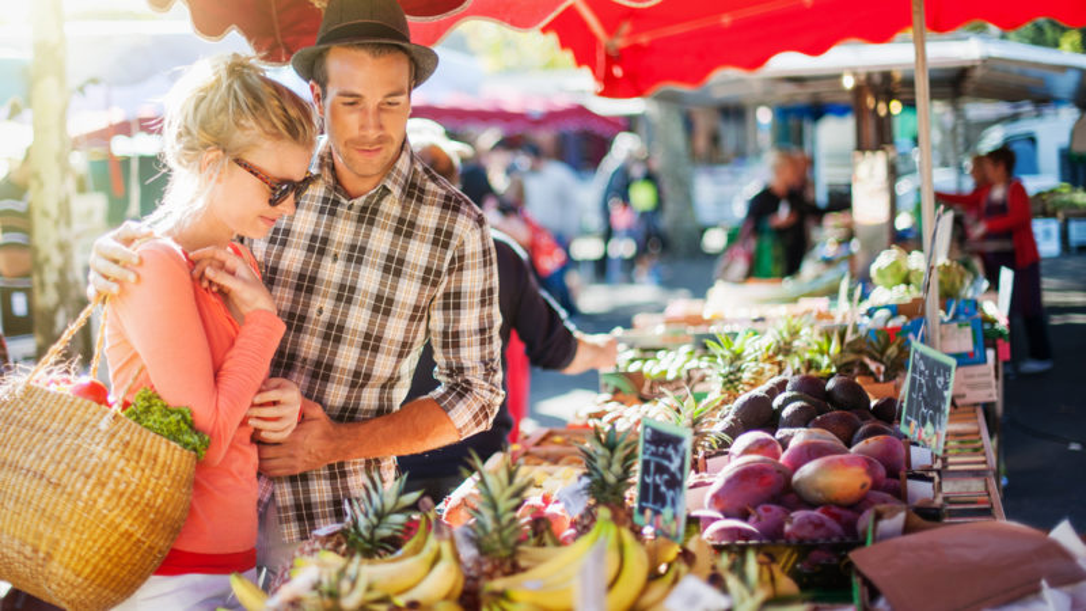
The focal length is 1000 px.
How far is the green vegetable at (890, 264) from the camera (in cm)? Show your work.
Opposite edges: (889, 248), (888, 288)
Real span ≈ 25.0 cm
Span in the image = sqrt((889 - 888)^2 + (288 - 248)^2) = 40 px
Distance = focal length * real span / span in the image = 1000 * 25.0 / 40 = 625.0 cm
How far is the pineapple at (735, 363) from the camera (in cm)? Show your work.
Opposite edges: (727, 332), (727, 396)
Real span ≈ 24.2 cm
Span in the image = 396 - 332 = 64 px
Distance = focal length * real span / span in the image = 1000 * 24.2 / 64 = 378.1 cm
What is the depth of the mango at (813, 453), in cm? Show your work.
Opposite edges: (782, 465), (836, 442)
Real span ≈ 14.2 cm
Span in the image = sqrt((836 - 782)^2 + (465 - 442)^2) = 59 px
Distance = focal length * real span / span in the image = 1000 * 14.2 / 59 = 240.7 cm
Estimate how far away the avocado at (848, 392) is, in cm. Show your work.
Opposite edges: (825, 393), (867, 393)
Real span ≈ 13.3 cm
Span in the image = 867 - 825 = 42 px
Distance = focal length * real span / span in the image = 1000 * 13.3 / 42 = 316.7 cm
